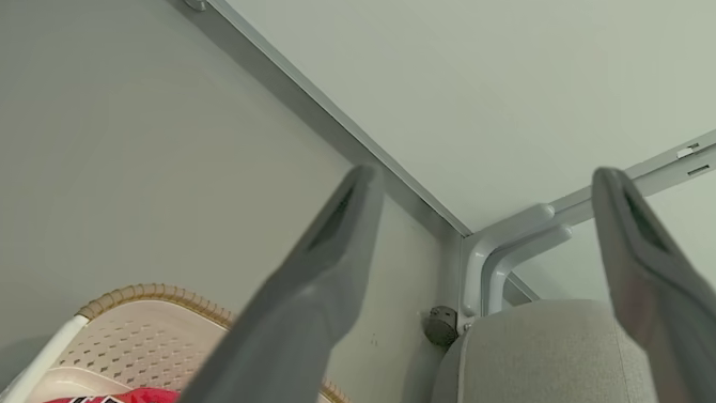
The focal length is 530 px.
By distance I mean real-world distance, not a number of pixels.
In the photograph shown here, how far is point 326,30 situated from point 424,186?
1.008ft

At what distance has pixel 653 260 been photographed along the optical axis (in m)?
0.073

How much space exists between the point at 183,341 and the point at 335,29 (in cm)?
42.1

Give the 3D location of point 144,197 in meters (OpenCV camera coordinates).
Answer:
(-0.222, -0.006, 0.617)

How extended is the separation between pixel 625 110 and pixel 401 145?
1.123ft

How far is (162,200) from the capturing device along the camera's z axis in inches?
24.82

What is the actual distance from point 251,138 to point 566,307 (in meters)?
0.482

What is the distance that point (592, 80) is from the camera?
66.8 centimetres

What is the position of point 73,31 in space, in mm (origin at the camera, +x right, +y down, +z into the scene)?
(-309, -189, 629)

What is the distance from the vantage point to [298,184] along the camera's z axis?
2.579ft

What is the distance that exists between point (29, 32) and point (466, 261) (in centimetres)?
67.2

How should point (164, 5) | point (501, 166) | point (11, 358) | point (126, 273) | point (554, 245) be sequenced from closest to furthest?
point (11, 358) → point (126, 273) → point (164, 5) → point (501, 166) → point (554, 245)

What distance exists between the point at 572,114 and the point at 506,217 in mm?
242

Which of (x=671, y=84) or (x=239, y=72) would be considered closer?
(x=671, y=84)

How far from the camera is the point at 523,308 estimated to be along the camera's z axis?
0.711m

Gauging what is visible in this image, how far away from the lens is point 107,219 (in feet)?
1.906

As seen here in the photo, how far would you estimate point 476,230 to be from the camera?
932 millimetres

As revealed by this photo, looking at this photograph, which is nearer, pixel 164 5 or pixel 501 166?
pixel 164 5

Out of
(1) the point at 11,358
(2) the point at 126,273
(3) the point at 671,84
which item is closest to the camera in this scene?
(1) the point at 11,358

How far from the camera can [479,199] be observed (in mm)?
873

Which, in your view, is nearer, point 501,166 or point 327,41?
point 327,41

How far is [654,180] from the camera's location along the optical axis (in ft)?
2.527

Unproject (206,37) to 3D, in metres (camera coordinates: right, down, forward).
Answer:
(-0.207, -0.230, 0.771)
